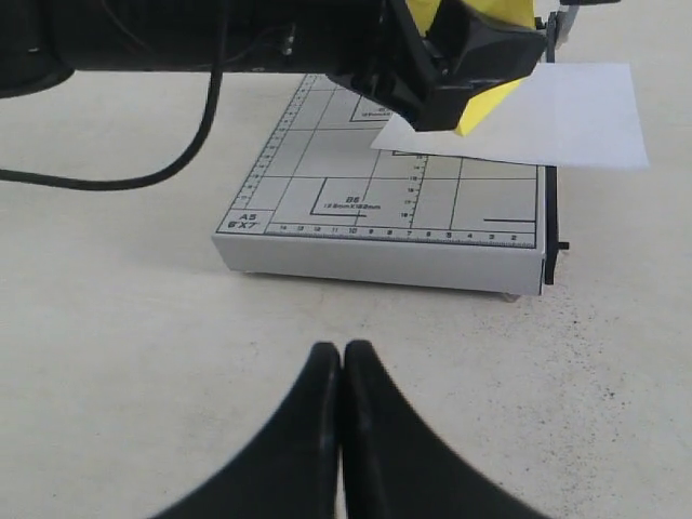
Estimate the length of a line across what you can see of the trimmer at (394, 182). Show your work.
Real size ≈ 18.0 cm
Endpoints: (249, 171), (551, 195)
Size in pixels = √((551 − 249)² + (195 − 171)²) = 303 px
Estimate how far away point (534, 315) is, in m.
0.265
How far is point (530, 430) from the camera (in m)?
0.226
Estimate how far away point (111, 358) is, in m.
0.304
